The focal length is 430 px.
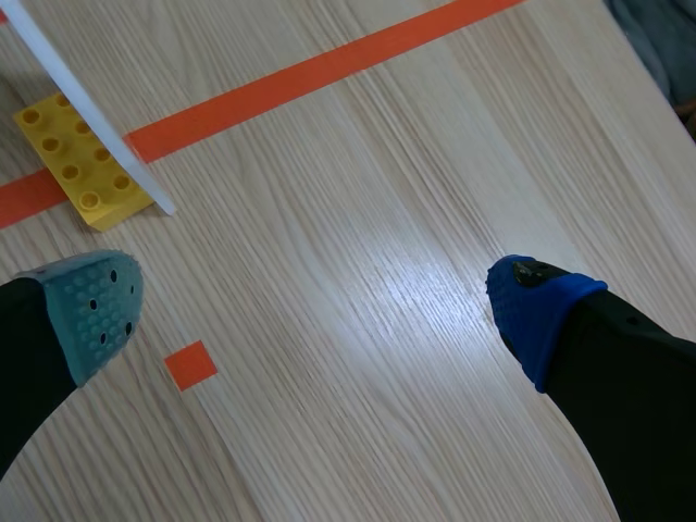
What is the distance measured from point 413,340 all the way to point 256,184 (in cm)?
12.8

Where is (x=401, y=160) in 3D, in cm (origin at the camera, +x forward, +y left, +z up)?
(26.7, -2.9, 6.2)

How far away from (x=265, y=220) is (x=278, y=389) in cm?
9.3

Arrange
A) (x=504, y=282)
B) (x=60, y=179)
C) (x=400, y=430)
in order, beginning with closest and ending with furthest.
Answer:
(x=504, y=282), (x=60, y=179), (x=400, y=430)

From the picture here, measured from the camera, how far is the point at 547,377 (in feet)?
0.313

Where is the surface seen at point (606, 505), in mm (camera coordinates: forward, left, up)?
(262, -157, -154)

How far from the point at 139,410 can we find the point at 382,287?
142 millimetres

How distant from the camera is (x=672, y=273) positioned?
0.305 meters

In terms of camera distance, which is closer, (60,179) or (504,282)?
(504,282)

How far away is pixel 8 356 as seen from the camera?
0.080 meters

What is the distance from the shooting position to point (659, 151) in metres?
0.322

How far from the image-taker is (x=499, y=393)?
25.7 cm

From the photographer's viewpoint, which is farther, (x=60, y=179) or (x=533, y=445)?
(x=533, y=445)

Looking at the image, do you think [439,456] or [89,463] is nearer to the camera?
[89,463]

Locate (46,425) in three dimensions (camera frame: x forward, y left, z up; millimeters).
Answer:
(199, 146, -79)

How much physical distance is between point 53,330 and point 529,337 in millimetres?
104

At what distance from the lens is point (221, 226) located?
23.4cm

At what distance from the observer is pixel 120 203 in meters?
0.203

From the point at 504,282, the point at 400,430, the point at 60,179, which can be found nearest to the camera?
the point at 504,282

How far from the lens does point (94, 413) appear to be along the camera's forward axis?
20.4 centimetres

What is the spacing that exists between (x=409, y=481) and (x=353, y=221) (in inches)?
5.91

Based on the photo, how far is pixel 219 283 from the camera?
9.00 inches

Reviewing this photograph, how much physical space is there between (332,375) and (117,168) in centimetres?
15.1
